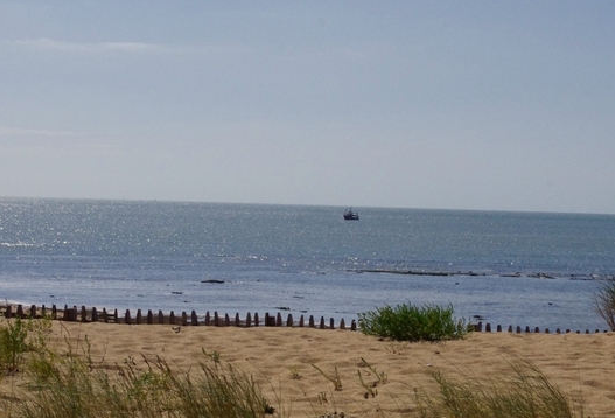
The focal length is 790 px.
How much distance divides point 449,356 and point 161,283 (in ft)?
88.0

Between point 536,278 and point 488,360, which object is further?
point 536,278

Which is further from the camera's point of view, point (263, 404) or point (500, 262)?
point (500, 262)

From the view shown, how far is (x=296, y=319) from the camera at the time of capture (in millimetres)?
20401

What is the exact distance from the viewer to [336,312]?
23.3m

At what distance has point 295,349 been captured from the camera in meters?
8.38

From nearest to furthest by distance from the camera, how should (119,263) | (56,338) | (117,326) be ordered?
1. (56,338)
2. (117,326)
3. (119,263)

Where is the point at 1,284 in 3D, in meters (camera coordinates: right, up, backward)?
(-11.10, -2.75, -29.69)

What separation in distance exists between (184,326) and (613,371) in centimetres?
596

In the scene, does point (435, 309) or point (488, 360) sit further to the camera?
point (435, 309)

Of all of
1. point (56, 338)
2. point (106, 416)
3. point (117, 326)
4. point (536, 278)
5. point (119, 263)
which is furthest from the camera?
point (119, 263)

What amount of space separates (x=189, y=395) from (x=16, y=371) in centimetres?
339

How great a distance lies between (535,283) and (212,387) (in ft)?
110

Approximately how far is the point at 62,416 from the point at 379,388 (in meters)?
3.06

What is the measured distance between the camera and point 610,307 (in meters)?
11.8

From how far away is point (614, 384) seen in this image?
6143mm

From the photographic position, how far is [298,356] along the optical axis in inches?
309

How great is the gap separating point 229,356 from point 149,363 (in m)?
0.86

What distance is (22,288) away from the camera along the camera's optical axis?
28.3 m

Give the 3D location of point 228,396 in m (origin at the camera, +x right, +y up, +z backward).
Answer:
(-0.37, -0.88, -3.73)

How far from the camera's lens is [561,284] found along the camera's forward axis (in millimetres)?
35074

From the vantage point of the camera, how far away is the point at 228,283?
111 ft

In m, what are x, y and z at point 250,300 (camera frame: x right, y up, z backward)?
(-1.91, -3.10, -26.82)
